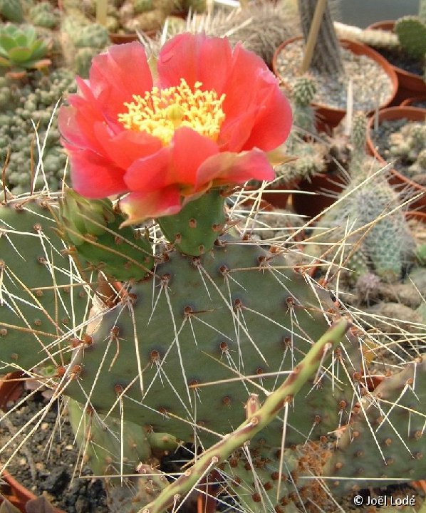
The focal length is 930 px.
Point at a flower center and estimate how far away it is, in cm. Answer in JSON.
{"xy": [175, 111], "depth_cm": 33.0}
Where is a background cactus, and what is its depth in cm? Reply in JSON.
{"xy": [367, 218], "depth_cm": 60.7}
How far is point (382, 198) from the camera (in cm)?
61.7
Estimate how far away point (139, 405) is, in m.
0.40
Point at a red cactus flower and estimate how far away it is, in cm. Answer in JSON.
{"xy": [172, 123], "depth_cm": 33.3}
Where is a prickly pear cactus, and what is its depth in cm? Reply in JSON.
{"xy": [212, 345], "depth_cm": 38.4}
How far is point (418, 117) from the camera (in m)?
0.77
